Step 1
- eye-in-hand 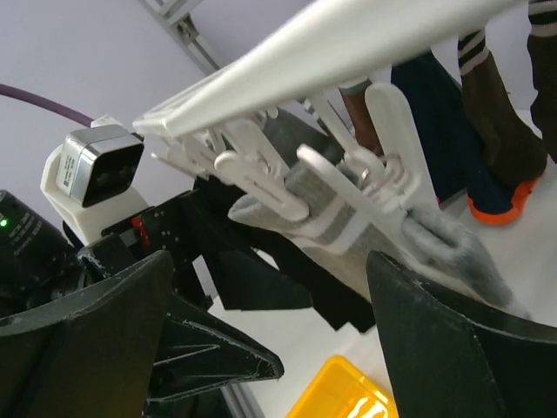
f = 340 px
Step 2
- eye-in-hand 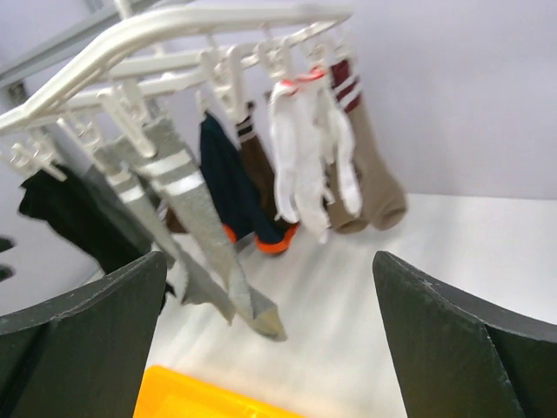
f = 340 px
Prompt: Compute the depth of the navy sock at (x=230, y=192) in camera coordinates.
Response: 656 millimetres

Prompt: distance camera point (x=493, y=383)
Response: 69 millimetres

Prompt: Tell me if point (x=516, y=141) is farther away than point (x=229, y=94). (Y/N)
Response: Y

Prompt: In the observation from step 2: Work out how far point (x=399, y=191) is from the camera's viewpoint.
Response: 483 millimetres

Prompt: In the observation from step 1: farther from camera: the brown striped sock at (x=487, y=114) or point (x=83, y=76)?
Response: point (x=83, y=76)

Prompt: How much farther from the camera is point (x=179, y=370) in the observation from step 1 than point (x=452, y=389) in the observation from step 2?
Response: 112 millimetres

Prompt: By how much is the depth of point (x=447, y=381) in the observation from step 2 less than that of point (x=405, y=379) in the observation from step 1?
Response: 20 millimetres

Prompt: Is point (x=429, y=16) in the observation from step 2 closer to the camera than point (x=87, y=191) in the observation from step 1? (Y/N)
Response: N

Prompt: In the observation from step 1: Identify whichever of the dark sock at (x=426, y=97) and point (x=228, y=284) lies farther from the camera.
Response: the dark sock at (x=426, y=97)

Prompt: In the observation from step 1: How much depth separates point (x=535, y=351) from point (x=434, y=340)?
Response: 33 millimetres

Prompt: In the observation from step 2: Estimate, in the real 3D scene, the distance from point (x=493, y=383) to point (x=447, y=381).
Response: 20 millimetres

